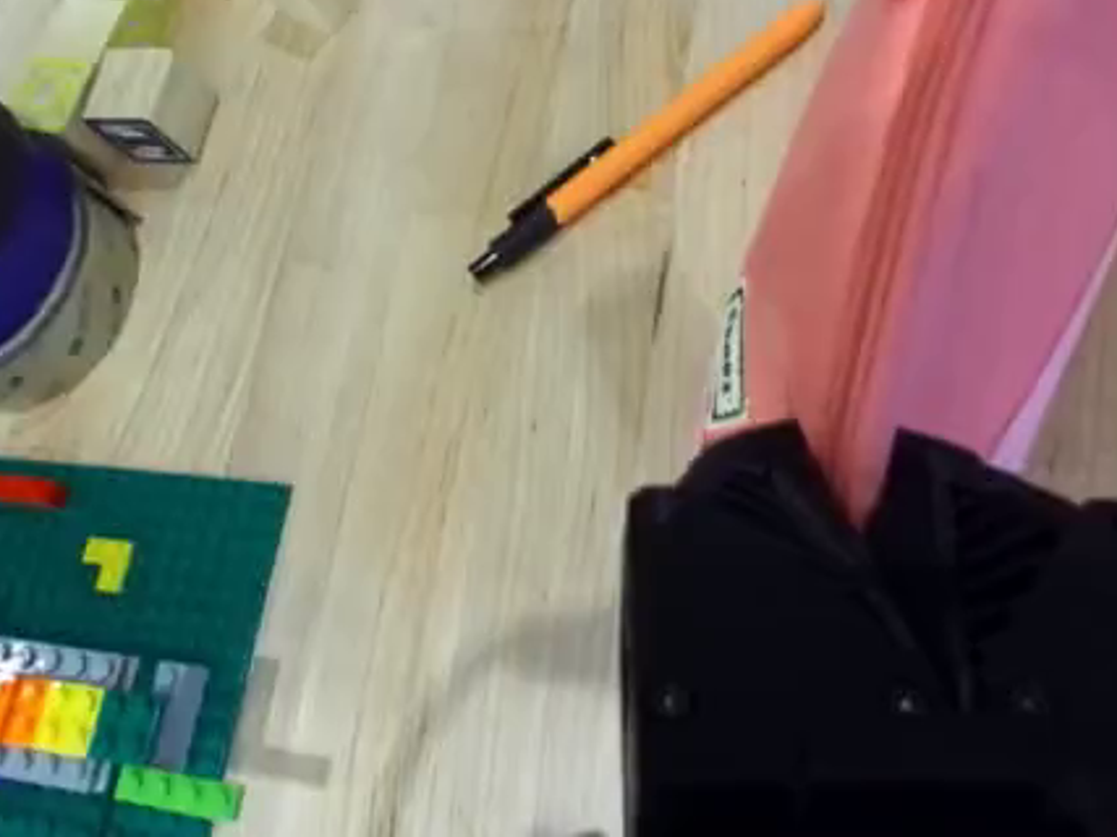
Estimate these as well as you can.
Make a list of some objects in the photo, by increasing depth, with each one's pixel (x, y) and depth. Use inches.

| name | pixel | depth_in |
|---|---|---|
| bright green lego brick | [163, 791] | 8.8 |
| bright green lego brick | [126, 731] | 9.0 |
| yellow lego brick | [66, 725] | 9.1 |
| orange lego brick | [30, 699] | 9.2 |
| gray lego brick | [181, 689] | 9.3 |
| yellow lego brick | [111, 555] | 11.9 |
| orange pen | [600, 171] | 12.0 |
| wooden alphabet block | [150, 105] | 13.1 |

